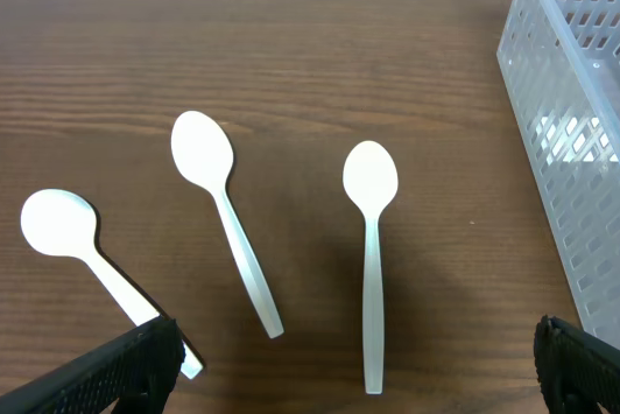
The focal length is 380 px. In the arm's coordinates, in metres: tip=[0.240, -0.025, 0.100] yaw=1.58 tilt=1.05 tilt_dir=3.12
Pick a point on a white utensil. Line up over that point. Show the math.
White utensil: at (370, 173)
Spot straight below the gripper: (340, 397)
Offset right in the image ≈ 0.017 m
Offset up in the image ≈ 0.140 m
Image right, in the arm's axes = (cos(yaw), sin(yaw)) = (cos(1.58), sin(1.58)) = (-0.009, 1.000)
Image up, in the arm's axes = (-sin(yaw), cos(yaw)) = (-1.000, -0.009)
Move = offset right · image right + offset up · image up = 0.017 · (-0.009, 1.000) + 0.140 · (-1.000, -0.009) = (-0.140, 0.016) m
Target = tip + move = (0.240, -0.025) + (-0.140, 0.016) = (0.100, -0.009) m
Length of the move = √((-0.140)² + 0.016²) = 0.141 m
Lined up before moving (within 0.02 m)? 0.141 ≥ 0.02, so no
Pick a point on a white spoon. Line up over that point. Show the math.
White spoon: at (60, 217)
Spot straight below the gripper: (340, 397)
Offset right in the image ≈ -0.176 m
Offset up in the image ≈ 0.099 m
Image right, in the arm's axes = (cos(yaw), sin(yaw)) = (cos(1.58), sin(1.58)) = (-0.009, 1.000)
Image up, in the arm's axes = (-sin(yaw), cos(yaw)) = (-1.000, -0.009)
Move = offset right · image right + offset up · image up = -0.176 · (-0.009, 1.000) + 0.099 · (-1.000, -0.009) = (-0.097, -0.177) m
Target = tip + move = (0.240, -0.025) + (-0.097, -0.177) = (0.143, -0.202) m
Length of the move = √((-0.097)² + (-0.177)²) = 0.202 m
Lined up before moving (within 0.02 m)? 0.202 ≥ 0.02, so no
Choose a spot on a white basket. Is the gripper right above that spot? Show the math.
White basket: at (611, 57)
Spot straight below the gripper: (340, 397)
Offset right in the image ≈ 0.238 m
Offset up in the image ≈ 0.275 m
Image right, in the arm's axes = (cos(yaw), sin(yaw)) = (cos(1.58), sin(1.58)) = (-0.009, 1.000)
Image up, in the arm's axes = (-sin(yaw), cos(yaw)) = (-1.000, -0.009)
Move = offset right · image right + offset up · image up = 0.238 · (-0.009, 1.000) + 0.275 · (-1.000, -0.009) = (-0.277, 0.236) m
Target = tip + move = (0.240, -0.025) + (-0.277, 0.236) = (-0.037, 0.211) m
Length of the move = √((-0.277)² + 0.236²) = 0.364 m
Lined up (within 0.02 m)? 0.364 ≥ 0.02, so no
